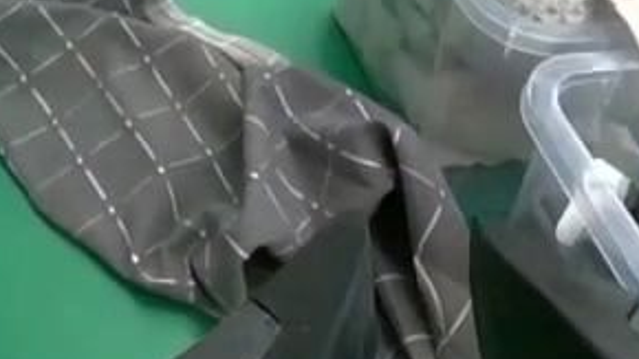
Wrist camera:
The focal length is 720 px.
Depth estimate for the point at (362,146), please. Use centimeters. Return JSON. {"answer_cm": 34.4}
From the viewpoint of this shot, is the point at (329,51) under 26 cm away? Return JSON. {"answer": false}
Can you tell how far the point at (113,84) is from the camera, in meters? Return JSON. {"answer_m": 0.397}
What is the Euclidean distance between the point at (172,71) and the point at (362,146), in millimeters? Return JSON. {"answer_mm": 125}
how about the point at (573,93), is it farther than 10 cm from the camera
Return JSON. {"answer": true}
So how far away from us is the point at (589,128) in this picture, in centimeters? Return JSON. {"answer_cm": 28.1}
